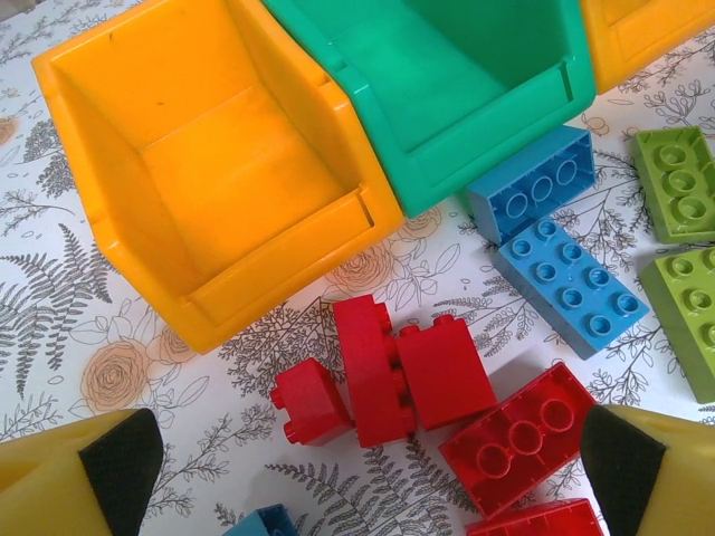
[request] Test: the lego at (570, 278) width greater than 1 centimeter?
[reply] yes
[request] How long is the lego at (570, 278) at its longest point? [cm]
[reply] 6.3
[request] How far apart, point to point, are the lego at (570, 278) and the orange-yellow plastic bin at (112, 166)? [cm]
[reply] 23.3
